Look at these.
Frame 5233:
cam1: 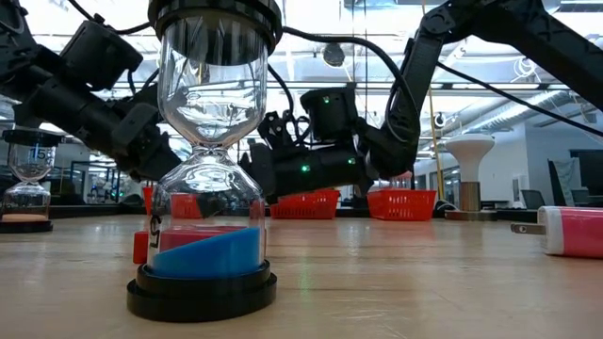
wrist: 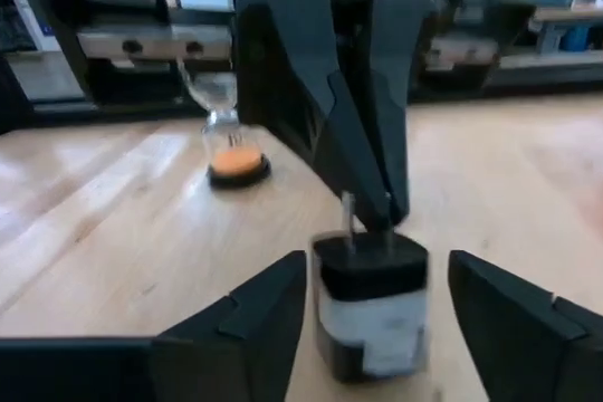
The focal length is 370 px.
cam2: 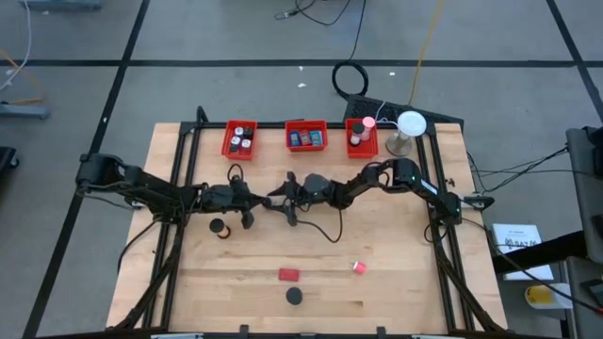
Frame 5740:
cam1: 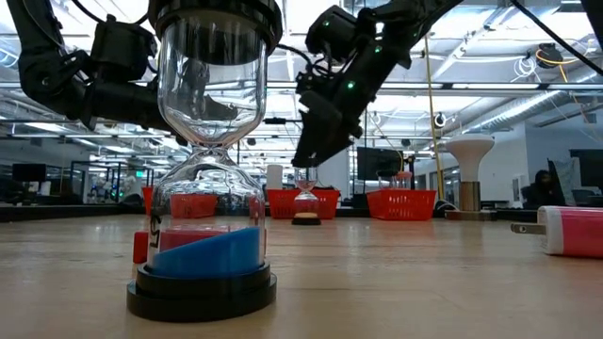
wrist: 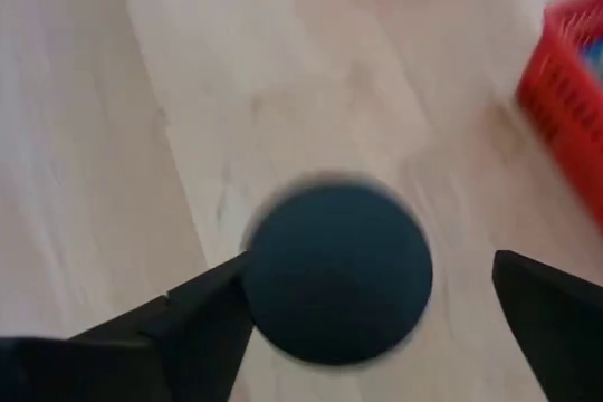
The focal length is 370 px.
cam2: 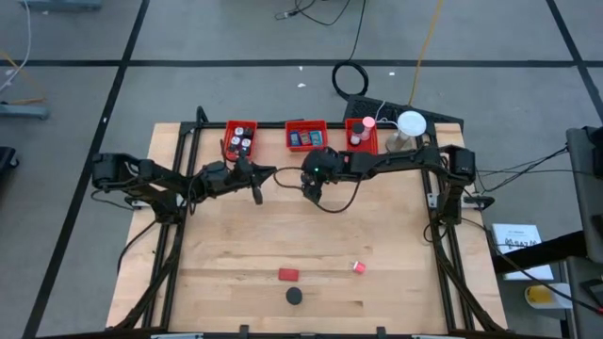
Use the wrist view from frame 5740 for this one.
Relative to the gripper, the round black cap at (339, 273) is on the left.
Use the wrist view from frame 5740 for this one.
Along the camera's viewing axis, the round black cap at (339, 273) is 92 mm out.
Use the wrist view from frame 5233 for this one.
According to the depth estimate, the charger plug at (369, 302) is 97 mm from the camera.
